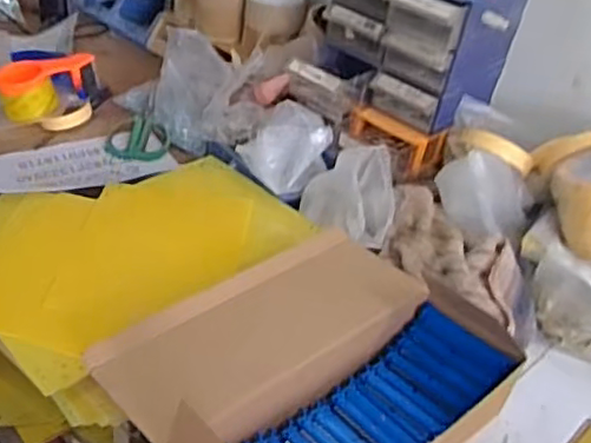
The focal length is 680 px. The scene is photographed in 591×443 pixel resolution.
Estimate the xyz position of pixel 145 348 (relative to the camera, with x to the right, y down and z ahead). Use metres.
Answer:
(-0.143, 0.121, 0.632)

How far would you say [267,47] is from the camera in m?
1.214

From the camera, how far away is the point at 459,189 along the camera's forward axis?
940 mm

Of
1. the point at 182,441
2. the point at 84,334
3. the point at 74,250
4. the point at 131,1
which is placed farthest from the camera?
the point at 131,1

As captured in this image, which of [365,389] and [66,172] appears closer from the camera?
[365,389]

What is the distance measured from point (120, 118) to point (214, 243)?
0.423 meters

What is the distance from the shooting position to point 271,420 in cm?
65.6

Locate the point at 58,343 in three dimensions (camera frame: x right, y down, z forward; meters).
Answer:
(-0.247, 0.127, 0.681)

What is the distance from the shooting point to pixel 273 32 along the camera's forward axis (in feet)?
3.954

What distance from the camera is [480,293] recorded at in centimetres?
82.9

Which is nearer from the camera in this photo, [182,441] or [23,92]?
[182,441]

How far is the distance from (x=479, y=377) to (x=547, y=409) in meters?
0.130

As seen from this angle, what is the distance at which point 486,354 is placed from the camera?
747 millimetres

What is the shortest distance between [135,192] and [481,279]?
1.512 feet

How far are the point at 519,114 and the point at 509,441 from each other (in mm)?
551

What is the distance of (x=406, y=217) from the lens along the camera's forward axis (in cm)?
92.8

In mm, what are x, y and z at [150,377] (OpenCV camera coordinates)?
(-134, 145, 610)

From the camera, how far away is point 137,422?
0.586m

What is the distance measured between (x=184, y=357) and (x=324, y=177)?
1.324 ft

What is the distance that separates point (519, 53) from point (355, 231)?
1.385 ft

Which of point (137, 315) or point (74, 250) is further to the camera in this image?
point (74, 250)

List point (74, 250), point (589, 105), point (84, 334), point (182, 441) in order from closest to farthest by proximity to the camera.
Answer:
point (182, 441) < point (84, 334) < point (74, 250) < point (589, 105)

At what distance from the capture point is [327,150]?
97.0 cm
